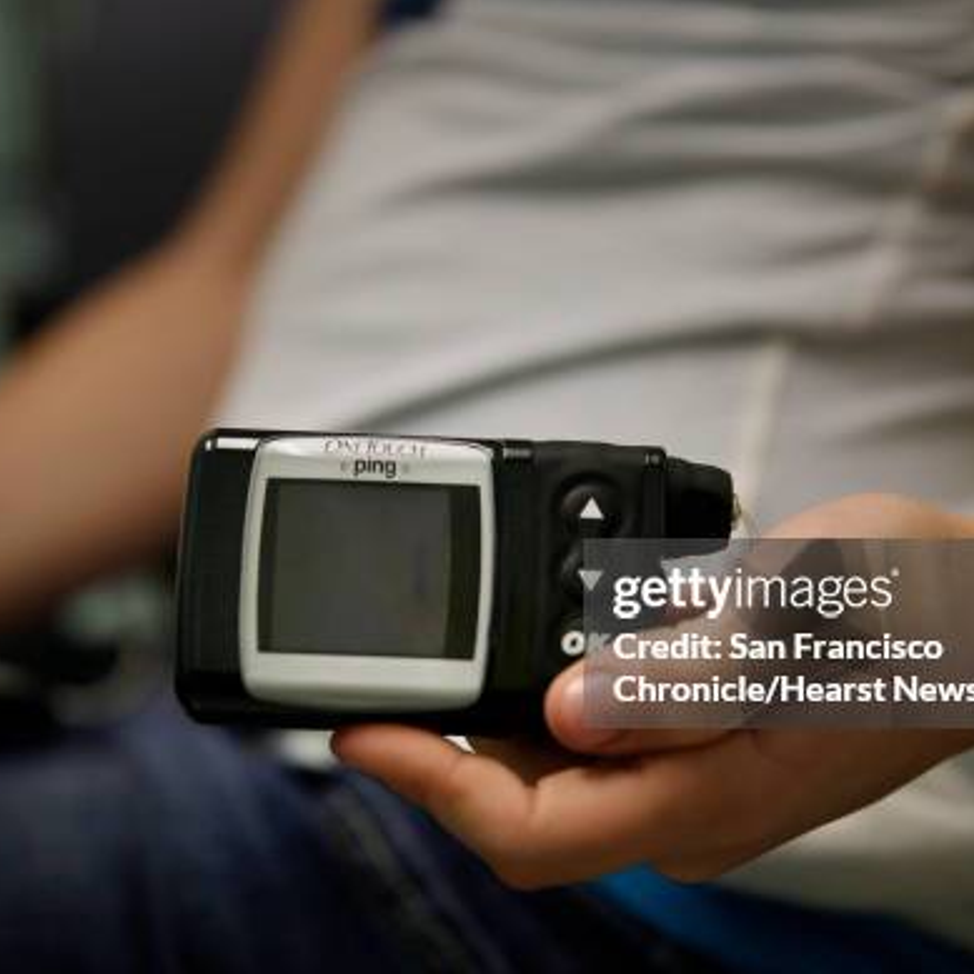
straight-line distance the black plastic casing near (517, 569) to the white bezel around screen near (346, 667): 0.029 m
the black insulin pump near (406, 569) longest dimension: 0.084 m
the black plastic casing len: 0.084 m
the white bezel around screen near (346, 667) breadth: 0.037 m
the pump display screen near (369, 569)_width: 0.033 m
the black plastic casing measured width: 0.044 m
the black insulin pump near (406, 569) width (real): 0.044 m
